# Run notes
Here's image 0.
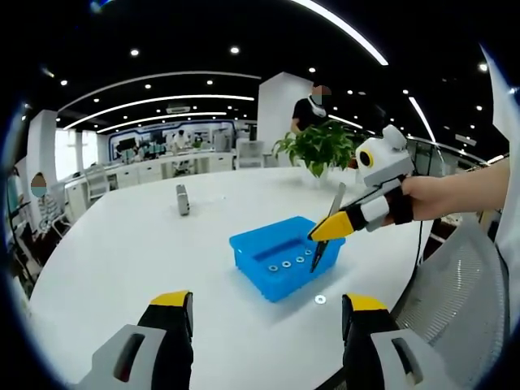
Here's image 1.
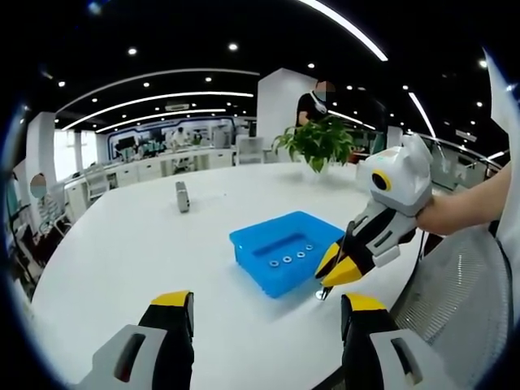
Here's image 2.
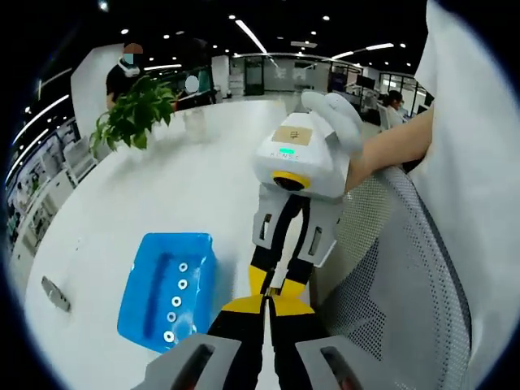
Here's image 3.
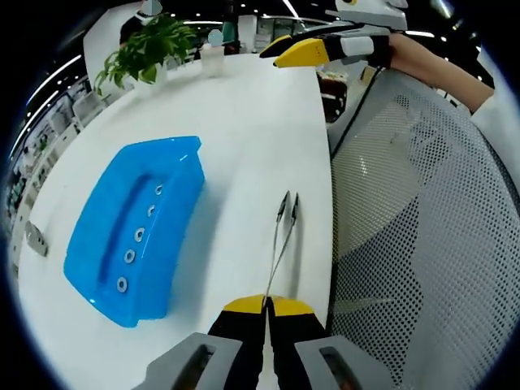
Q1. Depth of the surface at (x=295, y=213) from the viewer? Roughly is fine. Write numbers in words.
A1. Six inches.

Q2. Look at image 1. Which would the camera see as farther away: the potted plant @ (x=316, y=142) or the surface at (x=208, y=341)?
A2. The potted plant @ (x=316, y=142).

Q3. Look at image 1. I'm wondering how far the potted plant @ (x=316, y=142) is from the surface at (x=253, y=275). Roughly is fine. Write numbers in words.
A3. Twenty-three inches.

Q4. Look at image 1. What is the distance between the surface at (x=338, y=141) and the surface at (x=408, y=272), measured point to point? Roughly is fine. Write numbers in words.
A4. Twenty-three inches.

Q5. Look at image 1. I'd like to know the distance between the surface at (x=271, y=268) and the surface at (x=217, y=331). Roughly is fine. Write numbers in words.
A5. Five inches.

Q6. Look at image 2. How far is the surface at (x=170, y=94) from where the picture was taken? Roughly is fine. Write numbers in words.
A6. Eighteen inches.

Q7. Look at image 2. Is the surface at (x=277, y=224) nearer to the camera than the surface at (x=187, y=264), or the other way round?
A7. The surface at (x=277, y=224).

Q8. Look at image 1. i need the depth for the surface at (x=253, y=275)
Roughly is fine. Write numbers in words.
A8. Nine inches.

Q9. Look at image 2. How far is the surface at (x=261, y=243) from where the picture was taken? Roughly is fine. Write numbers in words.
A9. Seven inches.

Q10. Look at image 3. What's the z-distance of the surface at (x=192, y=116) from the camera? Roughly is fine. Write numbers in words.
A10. Eleven inches.

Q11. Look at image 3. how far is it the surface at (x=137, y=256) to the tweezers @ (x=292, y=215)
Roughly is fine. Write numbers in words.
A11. Six inches.

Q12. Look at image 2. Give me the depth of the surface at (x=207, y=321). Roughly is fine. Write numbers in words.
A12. Seven inches.

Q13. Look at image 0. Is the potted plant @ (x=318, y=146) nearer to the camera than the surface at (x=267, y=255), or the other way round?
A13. The surface at (x=267, y=255).

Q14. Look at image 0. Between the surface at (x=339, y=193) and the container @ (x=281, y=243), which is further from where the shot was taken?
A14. The container @ (x=281, y=243).

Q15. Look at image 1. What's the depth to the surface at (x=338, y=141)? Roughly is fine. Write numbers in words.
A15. Twenty-six inches.

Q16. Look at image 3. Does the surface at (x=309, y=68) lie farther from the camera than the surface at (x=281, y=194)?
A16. Yes.

